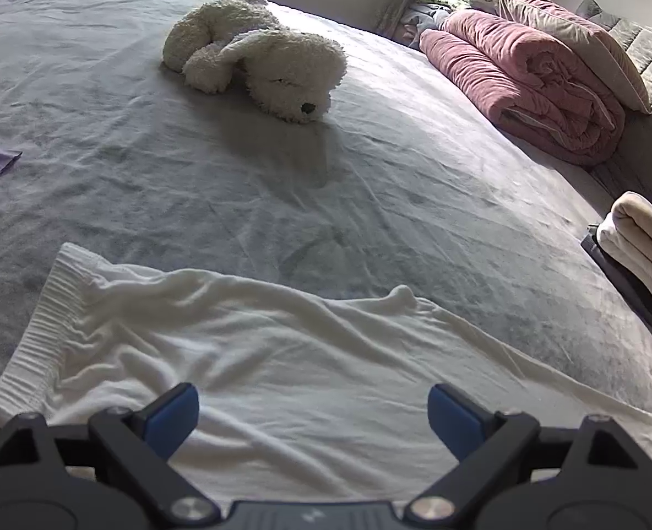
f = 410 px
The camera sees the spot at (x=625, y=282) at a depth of 564mm.
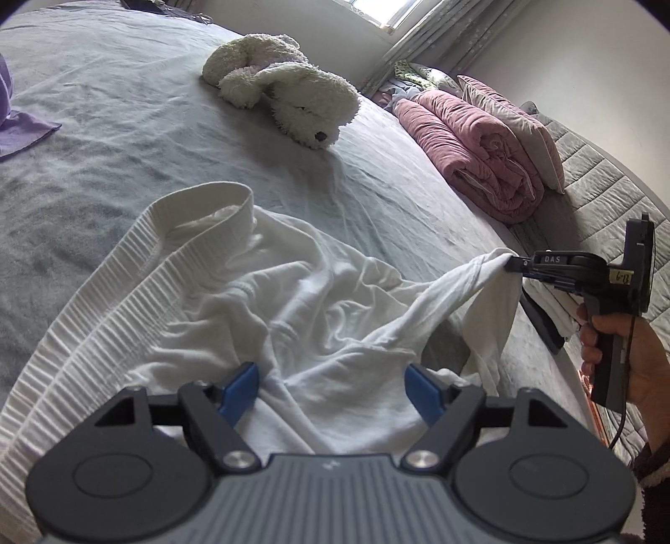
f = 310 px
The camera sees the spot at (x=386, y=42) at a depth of 1813mm.
